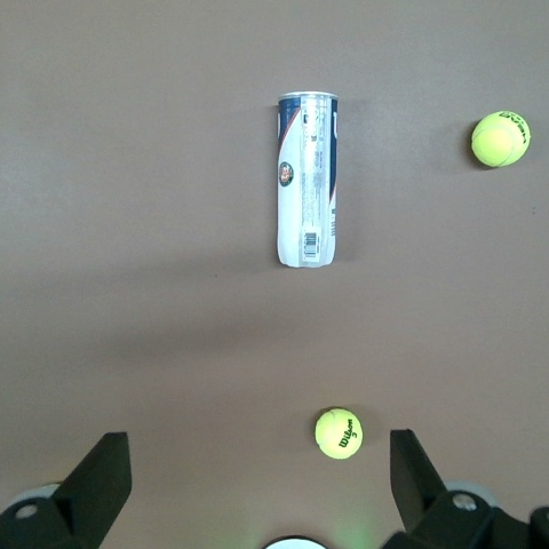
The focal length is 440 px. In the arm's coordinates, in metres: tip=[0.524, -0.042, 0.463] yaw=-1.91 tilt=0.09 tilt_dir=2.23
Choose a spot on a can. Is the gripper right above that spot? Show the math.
Can: pixel (308, 113)
Where the gripper would land: (293, 264)
Offset right in the image ≈ 0.019 m
Offset up in the image ≈ 0.177 m
Image right, in the arm's axes = (cos(yaw), sin(yaw)) = (cos(-1.91), sin(-1.91)) = (-0.333, -0.943)
Image up, in the arm's axes = (-sin(yaw), cos(yaw)) = (0.943, -0.333)
Move = offset right * image right + offset up * image up = 0.019 * (-0.333, -0.943) + 0.177 * (0.943, -0.333) = (0.161, -0.077) m
Goal = tip + move = (0.524, -0.042) + (0.161, -0.077) = (0.685, -0.119) m
Distance to move = sqrt(0.161^2 + (-0.077)^2) = 0.178 m
Lined up (within 0.02 m)? 0.178 >= 0.02, so no
